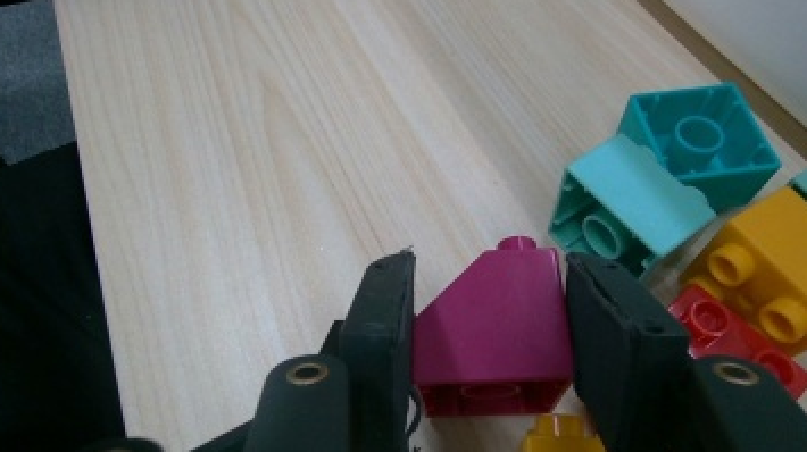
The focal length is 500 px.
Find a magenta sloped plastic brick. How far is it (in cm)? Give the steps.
Location: (492, 328)
Edges: (489, 251), (494, 415)
Size in pixels = sqrt((494 - 489)^2 + (415 - 251)^2) = 164 px
Physical size ≈ 3.4 cm
Depth = focal length * physical size / size in pixels = 500 * 3.4 / 164 = 10.4 cm
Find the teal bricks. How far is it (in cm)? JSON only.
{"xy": [646, 176], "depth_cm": 11.7}
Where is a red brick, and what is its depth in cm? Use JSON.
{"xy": [739, 332], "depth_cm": 11.1}
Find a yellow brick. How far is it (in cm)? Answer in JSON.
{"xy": [789, 264], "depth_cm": 10.5}
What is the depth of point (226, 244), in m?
0.150
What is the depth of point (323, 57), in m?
0.188
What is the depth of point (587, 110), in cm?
17.0
